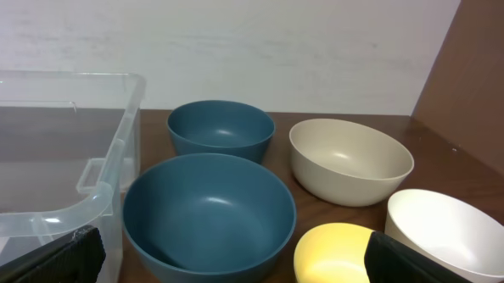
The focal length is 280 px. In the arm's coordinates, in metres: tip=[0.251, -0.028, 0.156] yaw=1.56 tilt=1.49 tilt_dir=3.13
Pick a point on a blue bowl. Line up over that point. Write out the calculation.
Blue bowl: pixel (210, 212)
Where the gripper would land: below the image
Gap right in the image ≈ -0.021 m
Gap up in the image ≈ 0.191 m
Image right, in the arm's axes = (cos(yaw), sin(yaw)) = (cos(1.56), sin(1.56)) = (0.011, 1.000)
Image up, in the arm's axes = (-sin(yaw), cos(yaw)) = (-1.000, 0.011)
Move = gap right × image right + gap up × image up = -0.021 × (0.011, 1.000) + 0.191 × (-1.000, 0.011) = (-0.191, -0.019) m
Target = tip + move = (0.251, -0.028) + (-0.191, -0.019) = (0.060, -0.047) m
Length of the move = √((-0.191)² + (-0.019)²) = 0.192 m
Lined up to begin with (within 0.02 m)? 0.192 ≥ 0.02, so no
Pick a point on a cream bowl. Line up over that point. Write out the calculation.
Cream bowl: pixel (352, 164)
Where the gripper would land: below the image
Gap right in the image ≈ 0.201 m
Gap up in the image ≈ 0.313 m
Image right, in the arm's axes = (cos(yaw), sin(yaw)) = (cos(1.56), sin(1.56)) = (0.011, 1.000)
Image up, in the arm's axes = (-sin(yaw), cos(yaw)) = (-1.000, 0.011)
Move = gap right × image right + gap up × image up = 0.201 × (0.011, 1.000) + 0.313 × (-1.000, 0.011) = (-0.311, 0.204) m
Target = tip + move = (0.251, -0.028) + (-0.311, 0.204) = (-0.060, 0.176) m
Length of the move = √((-0.311)² + 0.204²) = 0.372 m
Lined up to begin with (within 0.02 m)? 0.372 ≥ 0.02, so no
